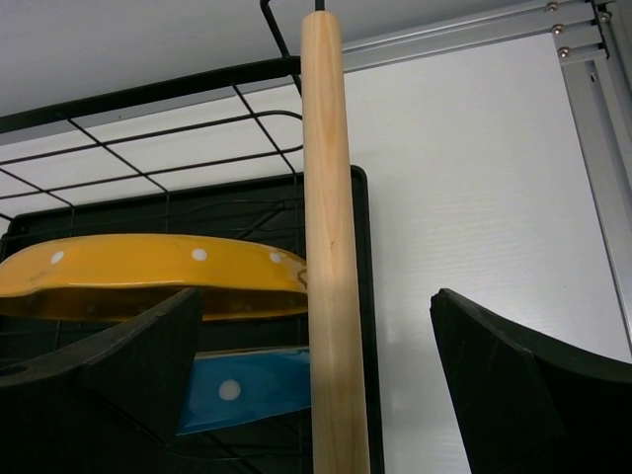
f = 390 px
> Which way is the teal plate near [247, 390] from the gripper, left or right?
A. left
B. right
A
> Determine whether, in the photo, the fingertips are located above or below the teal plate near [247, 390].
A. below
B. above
B
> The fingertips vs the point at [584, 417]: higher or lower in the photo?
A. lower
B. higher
B
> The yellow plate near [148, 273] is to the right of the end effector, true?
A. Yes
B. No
B
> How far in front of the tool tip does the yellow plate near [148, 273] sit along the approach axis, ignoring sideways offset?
13 mm
